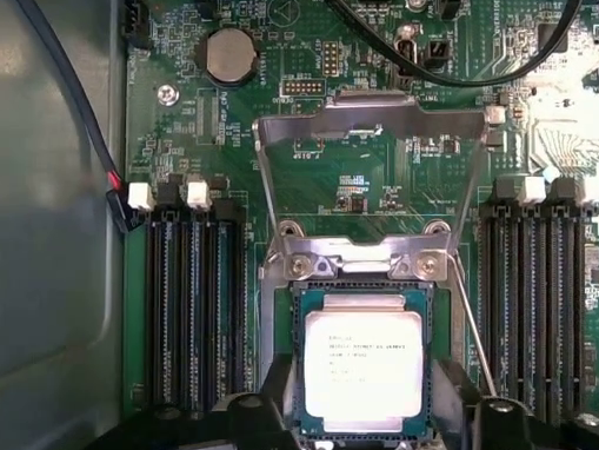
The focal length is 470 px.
### what is distance of the surface at x=48, y=219 to the camera
Looks like 14.1 cm.

### From the viewpoint of this shot, is the cpu at pixel x=363, y=372 under 9 cm away? Write 1 for yes and 0 for no.
0

### How far into the scene is the motherboard at pixel x=565, y=125, counting from the camera?
16.9 cm from the camera.

### Measure the straight-line distance from the cpu at pixel x=363, y=372 to the motherboard at pixel x=565, y=125.
I'd say 12.0 cm.

### depth of the surface at x=18, y=14
12.9 cm or so.

### Tell me the distance between the camera and the surface at x=104, y=394.
17.2 cm, roughly.

### What's the length of the vector from the surface at x=104, y=394 to the surface at x=48, y=219?
That's roughly 7.1 cm.

